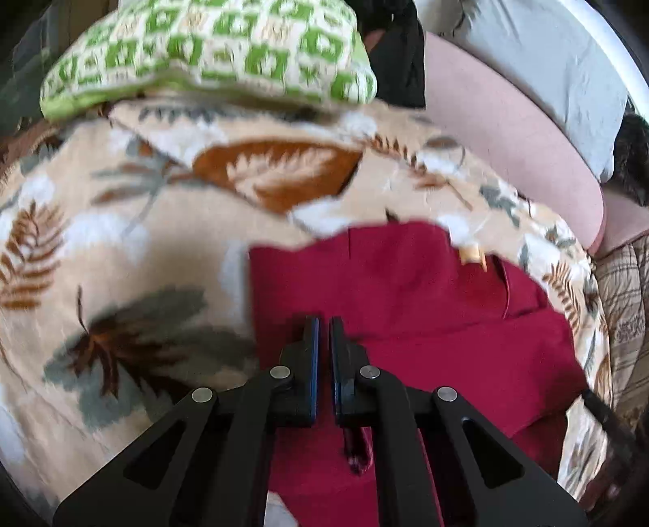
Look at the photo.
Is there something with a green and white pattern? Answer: Yes, at the top left.
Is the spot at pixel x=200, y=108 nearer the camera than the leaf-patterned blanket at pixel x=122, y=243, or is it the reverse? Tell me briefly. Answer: The leaf-patterned blanket at pixel x=122, y=243, by the look of it.
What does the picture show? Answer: A black two-fingered gripper is over a dark red garment lying on a leaf-patterned blanket, with pillows or cushions behind it.
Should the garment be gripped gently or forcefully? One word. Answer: Gently
